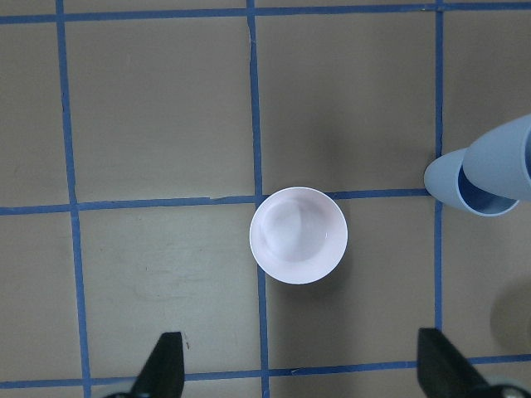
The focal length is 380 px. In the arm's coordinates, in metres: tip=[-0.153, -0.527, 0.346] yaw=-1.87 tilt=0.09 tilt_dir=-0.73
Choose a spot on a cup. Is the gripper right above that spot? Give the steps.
Cup: pixel (446, 182)
Spot straight below the gripper: (269, 236)
Offset right in the picture ≈ 0.199 m
Offset up in the picture ≈ 0.066 m
Picture right, in the arm's axes = (cos(yaw), sin(yaw)) = (cos(-1.87), sin(-1.87)) = (-0.295, -0.956)
Picture up, in the arm's axes = (-sin(yaw), cos(yaw)) = (0.956, -0.295)
Move = offset right * picture right + offset up * picture up = 0.199 * (-0.295, -0.956) + 0.066 * (0.956, -0.295) = (0.004, -0.210) m
New position = tip + move = (-0.153, -0.527) + (0.004, -0.210) = (-0.149, -0.737) m
Length of the move = sqrt(0.004^2 + (-0.210)^2) = 0.210 m
Lined up (within 0.02 m)? 0.210 >= 0.02, so no
